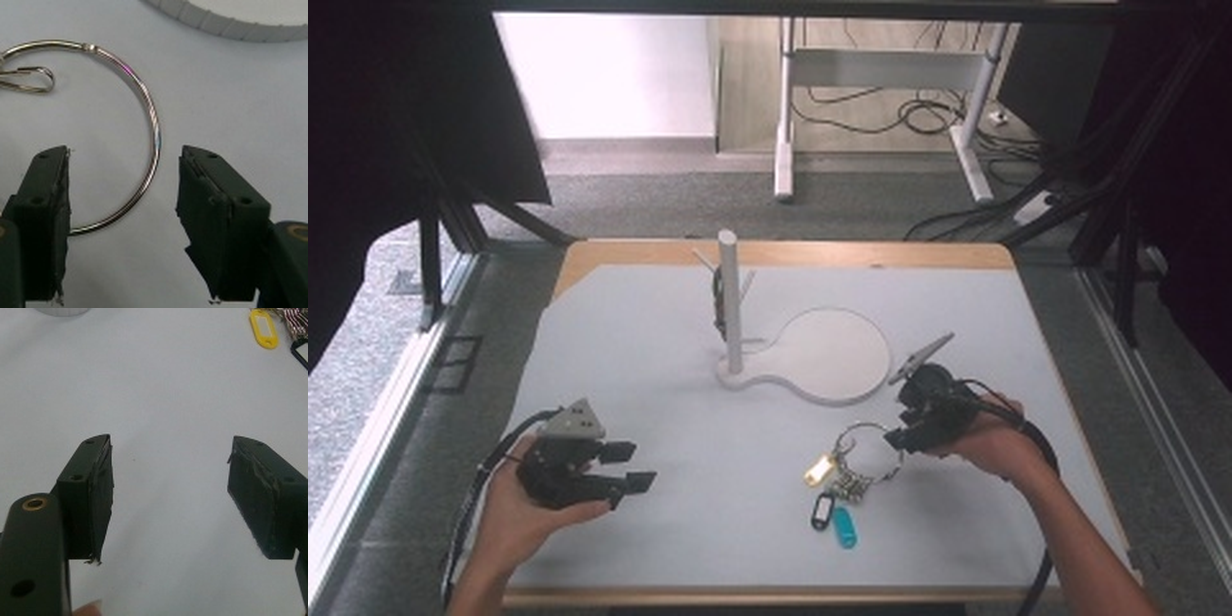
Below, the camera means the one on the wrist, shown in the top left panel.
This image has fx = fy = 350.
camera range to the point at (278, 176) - 6.4 inches
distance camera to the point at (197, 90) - 6.3 inches
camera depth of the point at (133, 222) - 5.9 inches
